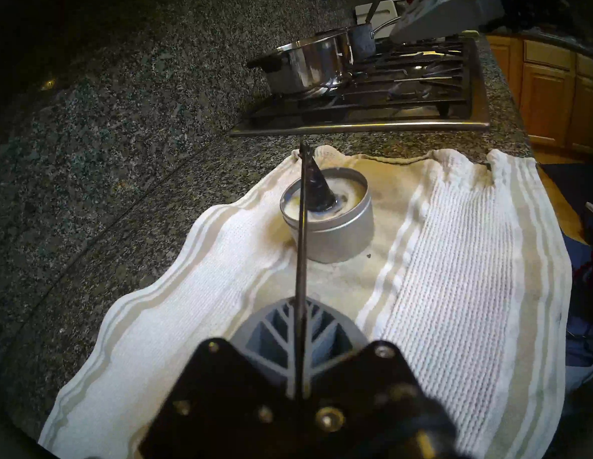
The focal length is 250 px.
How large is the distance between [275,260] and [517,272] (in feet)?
0.660

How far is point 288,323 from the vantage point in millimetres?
91

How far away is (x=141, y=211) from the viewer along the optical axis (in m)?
0.433

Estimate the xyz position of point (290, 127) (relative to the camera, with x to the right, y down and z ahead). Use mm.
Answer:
(-11, -202, 475)

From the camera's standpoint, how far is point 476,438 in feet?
0.320

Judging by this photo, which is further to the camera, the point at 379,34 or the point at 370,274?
the point at 379,34

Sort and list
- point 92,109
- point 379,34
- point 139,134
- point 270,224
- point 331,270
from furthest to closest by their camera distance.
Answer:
point 379,34, point 139,134, point 92,109, point 270,224, point 331,270

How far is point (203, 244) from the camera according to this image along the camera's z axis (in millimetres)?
280

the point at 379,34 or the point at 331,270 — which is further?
the point at 379,34

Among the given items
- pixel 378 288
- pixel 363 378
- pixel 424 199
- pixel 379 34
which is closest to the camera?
pixel 363 378

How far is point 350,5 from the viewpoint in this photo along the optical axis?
1023mm

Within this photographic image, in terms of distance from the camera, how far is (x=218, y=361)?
0.070 meters

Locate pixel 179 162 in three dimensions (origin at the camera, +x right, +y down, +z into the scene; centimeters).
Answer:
(-26.1, -15.0, 52.6)

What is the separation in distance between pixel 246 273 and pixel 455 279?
17.9cm

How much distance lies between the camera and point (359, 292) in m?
0.187

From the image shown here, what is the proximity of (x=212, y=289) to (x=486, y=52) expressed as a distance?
0.991 m

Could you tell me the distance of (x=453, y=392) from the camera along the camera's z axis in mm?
120

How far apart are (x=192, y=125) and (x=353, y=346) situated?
59.5cm

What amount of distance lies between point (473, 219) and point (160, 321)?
306 millimetres

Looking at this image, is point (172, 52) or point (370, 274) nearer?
point (370, 274)

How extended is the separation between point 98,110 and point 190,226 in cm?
29.1

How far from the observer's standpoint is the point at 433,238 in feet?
0.657

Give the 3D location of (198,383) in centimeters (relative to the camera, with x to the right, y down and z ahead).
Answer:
(-2.7, 4.2, 6.1)
